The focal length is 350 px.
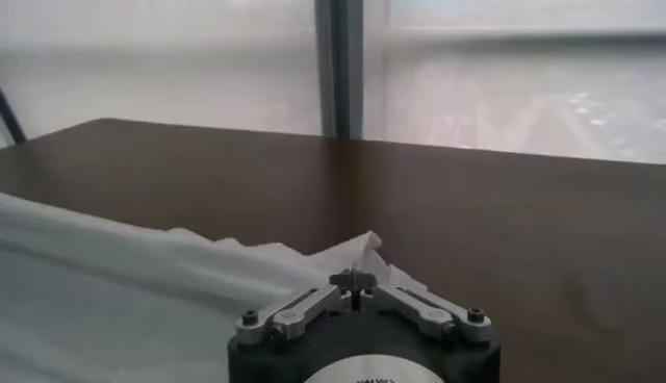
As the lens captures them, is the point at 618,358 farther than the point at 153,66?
No

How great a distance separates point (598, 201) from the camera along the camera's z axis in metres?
0.401

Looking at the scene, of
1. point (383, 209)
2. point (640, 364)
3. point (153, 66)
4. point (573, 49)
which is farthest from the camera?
point (153, 66)

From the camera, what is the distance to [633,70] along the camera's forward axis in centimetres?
57.6

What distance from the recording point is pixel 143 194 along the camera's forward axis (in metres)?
0.468

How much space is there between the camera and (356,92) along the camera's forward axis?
73.8 cm

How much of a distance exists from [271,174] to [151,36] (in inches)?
23.64

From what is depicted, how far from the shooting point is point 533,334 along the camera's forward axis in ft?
0.825

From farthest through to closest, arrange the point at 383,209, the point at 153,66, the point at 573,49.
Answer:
the point at 153,66 → the point at 573,49 → the point at 383,209

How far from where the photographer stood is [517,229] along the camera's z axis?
0.362m

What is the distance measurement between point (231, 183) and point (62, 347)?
0.869 ft

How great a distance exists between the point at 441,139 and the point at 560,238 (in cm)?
43.0

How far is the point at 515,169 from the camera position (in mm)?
478

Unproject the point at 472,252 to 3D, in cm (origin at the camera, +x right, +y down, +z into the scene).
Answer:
(13.2, 5.5, 33.3)

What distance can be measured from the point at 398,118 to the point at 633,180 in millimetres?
423

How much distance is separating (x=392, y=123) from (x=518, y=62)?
260 mm

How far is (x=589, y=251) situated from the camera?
329 mm

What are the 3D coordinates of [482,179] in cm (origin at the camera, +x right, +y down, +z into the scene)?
(19.4, -2.1, 45.9)

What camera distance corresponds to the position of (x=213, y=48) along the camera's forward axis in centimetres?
80.4

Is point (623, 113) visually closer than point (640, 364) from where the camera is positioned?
No

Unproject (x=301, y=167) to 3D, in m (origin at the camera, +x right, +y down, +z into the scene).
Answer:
(-0.054, -0.043, 0.522)

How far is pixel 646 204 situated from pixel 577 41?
34.0cm

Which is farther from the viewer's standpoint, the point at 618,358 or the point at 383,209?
the point at 383,209
